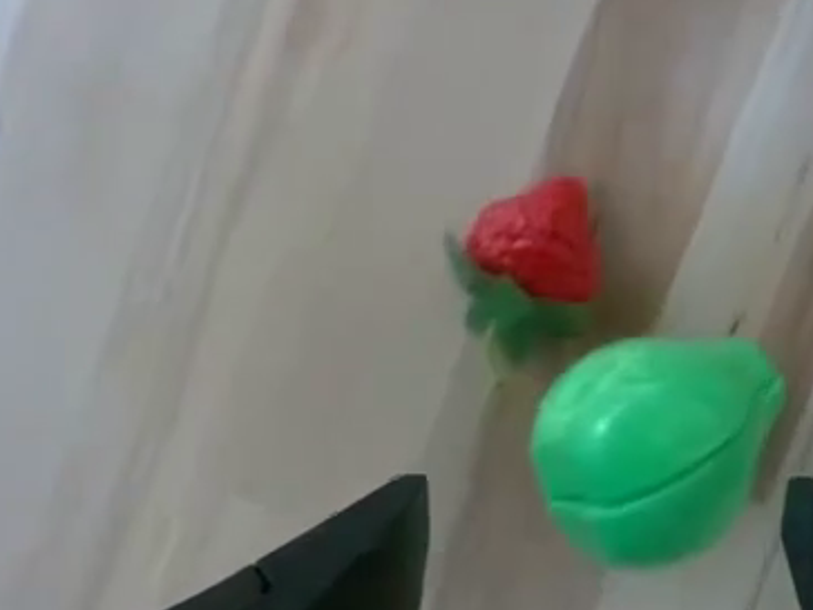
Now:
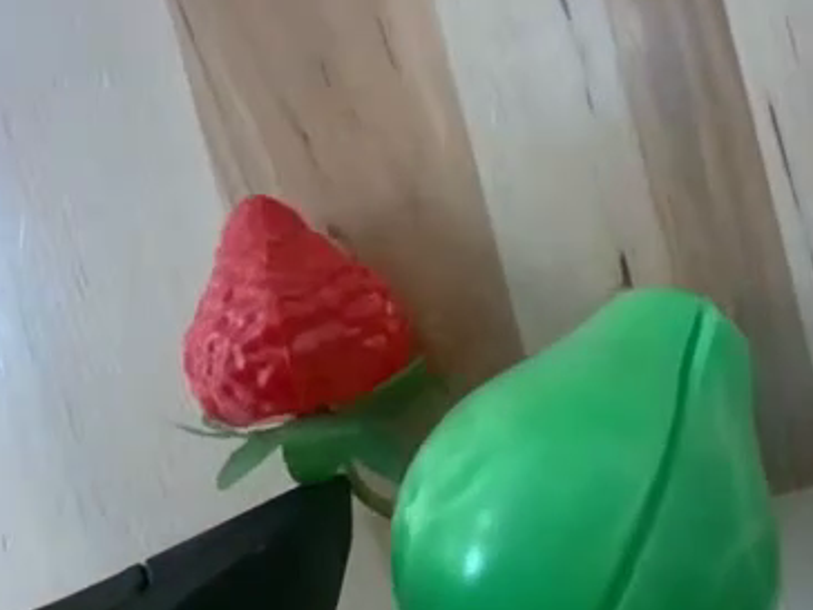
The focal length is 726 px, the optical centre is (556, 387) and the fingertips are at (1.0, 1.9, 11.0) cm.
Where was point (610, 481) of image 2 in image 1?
[698, 429]
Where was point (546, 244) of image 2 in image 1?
[706, 281]
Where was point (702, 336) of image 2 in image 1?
[772, 387]
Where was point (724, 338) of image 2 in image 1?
[779, 397]
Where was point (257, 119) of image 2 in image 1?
[597, 103]
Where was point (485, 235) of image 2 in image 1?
[678, 253]
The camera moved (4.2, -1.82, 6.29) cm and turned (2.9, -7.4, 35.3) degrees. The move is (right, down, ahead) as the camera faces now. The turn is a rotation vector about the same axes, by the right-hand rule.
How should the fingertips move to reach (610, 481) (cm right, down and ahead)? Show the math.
In image 1: (698, 429)
Lens distortion: small
Without the rotation = (698, 429) rotated by (-2.9, 7.4, -35.3) degrees = (802, 344)
Shift in x = 802 − 610 = 192 px
Pixels from centre = 802 − 556 = 246 px
Depth = (focal length × move right − pixels from centre × move ahead) ÷ shift = (726 × 4.2 − 246 × 6.29) ÷ 192 = (3049.2 − 1547.34) ÷ 192 = 1501.86 ÷ 192 = 7.8 cm
Right of the camera = (x − centre x) × depth ÷ focal length = (610 − 556) × 7.8 ÷ 726 = 0.6 cm
Down from the camera = (y − centre y) × depth ÷ focal length = (481 − 387) × 7.8 ÷ 726 = 1.0 cm
From the fingertips = (right, down, depth) − fingertips = (0.6, 1.0, 7.8) − (1.0, 1.9, 11.0) = (-0.4, -0.9, -3.2) cm
Would the fingertips close on that exact spot? no
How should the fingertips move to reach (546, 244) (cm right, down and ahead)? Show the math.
In image 1: (706, 281)
Lens distortion: small
Without the rotation = (706, 281) rotated by (-2.9, 7.4, -35.3) degrees = (718, 217)
Shift in x = 718 − 546 = 172 px
Pixels from centre = 718 − 556 = 162 px
Depth = (focal length × move right − pixels from centre × move ahead) ÷ shift = (726 × 4.2 − 162 × 6.29) ÷ 172 = (3049.2 − 1018.98) ÷ 172 = 2030.22 ÷ 172 = 11.8 cm
Right of the camera = (x − centre x) × depth ÷ focal length = (546 − 556) × 11.8 ÷ 726 = -0.2 cm
Down from the camera = (y − centre y) × depth ÷ focal length = (244 − 387) × 11.8 ÷ 726 = -2.3 cm
From the fingertips = (right, down, depth) − fingertips = (-0.2, -2.3, 11.8) − (1.0, 1.9, 11.0) = (-1.2, -4.2, 0.8) cm
Would the fingertips close on that exact spot? no
